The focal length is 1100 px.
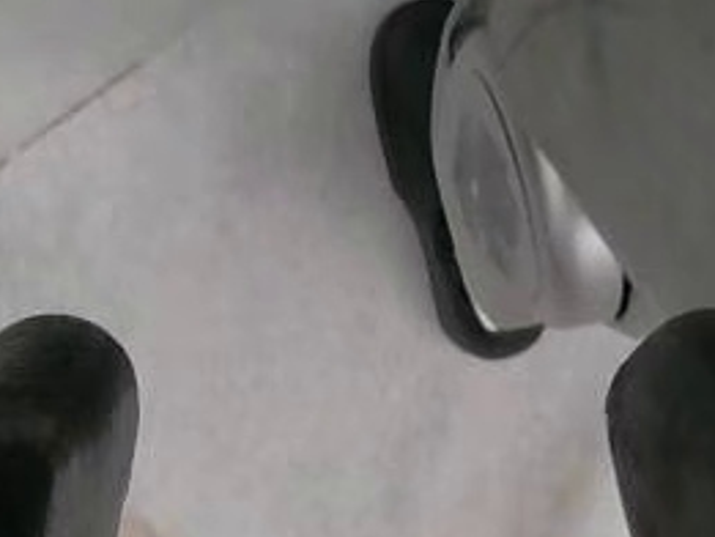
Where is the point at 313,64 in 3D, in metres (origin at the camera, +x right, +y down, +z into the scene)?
(-0.021, -0.101, 0.564)

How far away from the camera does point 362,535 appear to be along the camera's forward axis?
0.602 metres

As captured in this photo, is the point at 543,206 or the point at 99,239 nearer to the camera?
the point at 543,206

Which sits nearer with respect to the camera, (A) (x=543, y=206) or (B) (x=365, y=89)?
(A) (x=543, y=206)

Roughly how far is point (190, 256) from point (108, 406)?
485 millimetres

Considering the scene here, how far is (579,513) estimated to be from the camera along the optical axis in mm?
610

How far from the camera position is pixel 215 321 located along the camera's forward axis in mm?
580

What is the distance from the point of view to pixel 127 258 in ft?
1.874

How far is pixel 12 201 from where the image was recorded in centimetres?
56.1

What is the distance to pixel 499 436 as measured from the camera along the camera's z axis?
600mm

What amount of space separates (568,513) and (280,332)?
18.7cm

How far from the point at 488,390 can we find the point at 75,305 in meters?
0.223

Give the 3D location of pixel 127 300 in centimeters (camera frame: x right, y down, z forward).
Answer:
(-11.8, 1.7, 57.4)

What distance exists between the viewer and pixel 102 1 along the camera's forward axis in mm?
550

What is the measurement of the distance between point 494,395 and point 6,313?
261mm

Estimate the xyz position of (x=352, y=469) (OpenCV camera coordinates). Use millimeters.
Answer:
(-1, 110, 596)

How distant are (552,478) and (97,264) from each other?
0.883 ft

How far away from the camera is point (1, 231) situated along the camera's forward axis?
0.562m

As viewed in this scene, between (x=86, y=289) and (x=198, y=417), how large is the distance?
3.55 inches

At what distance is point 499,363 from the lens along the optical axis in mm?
594
